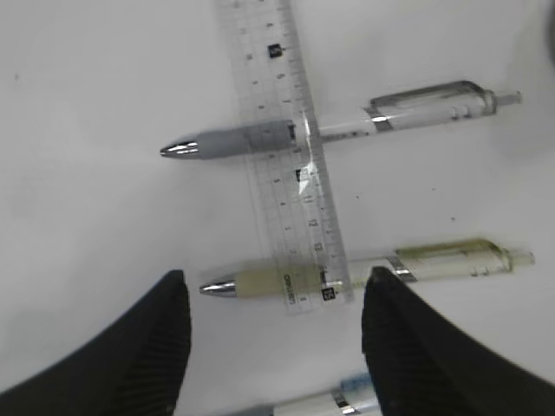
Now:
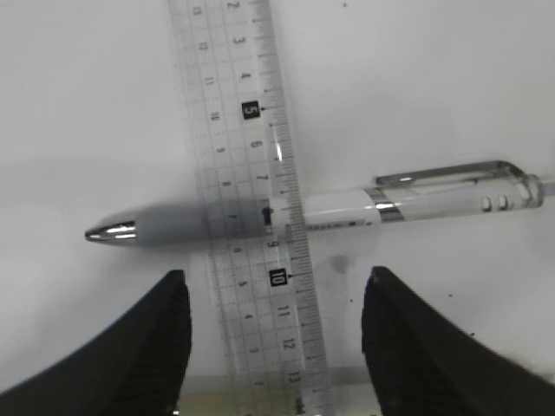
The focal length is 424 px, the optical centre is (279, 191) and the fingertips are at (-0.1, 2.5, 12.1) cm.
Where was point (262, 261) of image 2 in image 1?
[290, 163]
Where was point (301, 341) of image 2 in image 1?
[321, 220]
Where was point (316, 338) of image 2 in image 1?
[332, 218]
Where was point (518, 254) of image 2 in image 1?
[482, 155]
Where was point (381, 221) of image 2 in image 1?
[376, 131]
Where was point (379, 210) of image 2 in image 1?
[374, 122]
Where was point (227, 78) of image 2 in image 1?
[256, 28]
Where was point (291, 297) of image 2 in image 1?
[313, 189]
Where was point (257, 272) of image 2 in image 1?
[286, 172]
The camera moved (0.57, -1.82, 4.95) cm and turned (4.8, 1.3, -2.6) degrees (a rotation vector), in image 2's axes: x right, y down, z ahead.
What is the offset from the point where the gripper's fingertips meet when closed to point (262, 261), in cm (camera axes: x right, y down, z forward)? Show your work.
In image 1: (290, 163)
Lens distortion: small
Corrected for the turn = (290, 163) rotated by (-4.8, -1.3, 2.6) degrees = (281, 199)
Shift in y = 199 - 261 = -62 px
Pixels from centre = 199 - 191 = 8 px
Depth = (focal length × move down - pixels from centre × move ahead) / shift = (424 × (-1.82) - 8 × 4.95) / (-62) = (-771.68 - 39.6) / (-62) = -811.28 / (-62) = 13.1 cm
Right of the camera = (x - centre x) × depth / focal length = (262 - 279) × 13.1 / 424 = -0.5 cm
Down from the camera = (y - centre y) × depth / focal length = (261 - 191) × 13.1 / 424 = 2.2 cm
From the fingertips = (right, down, depth) - fingertips = (-0.5, 2.2, 13.1) - (-0.1, 2.5, 12.1) = (-0.4, -0.3, 1.0) cm
Between the fingers? maybe
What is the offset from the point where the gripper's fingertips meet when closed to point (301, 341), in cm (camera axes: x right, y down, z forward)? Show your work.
In image 1: (321, 220)
Lens distortion: small
Corrected for the turn = (321, 220) rotated by (-4.8, -1.3, 2.6) degrees = (309, 258)
Shift in y = 258 - 341 = -83 px
Pixels from centre = 258 - 191 = 67 px
Depth = (focal length × move down - pixels from centre × move ahead) / shift = (424 × (-1.82) - 67 × 4.95) / (-83) = (-771.68 - 331.65) / (-83) = -1103.33 / (-83) = 13.3 cm
Right of the camera = (x - centre x) × depth / focal length = (301 - 279) × 13.3 / 424 = 0.7 cm
Down from the camera = (y - centre y) × depth / focal length = (341 - 191) × 13.3 / 424 = 4.7 cm
From the fingertips = (right, down, depth) - fingertips = (0.7, 4.7, 13.3) - (-0.1, 2.5, 12.1) = (0.8, 2.2, 1.2) cm
Between the fingers? no
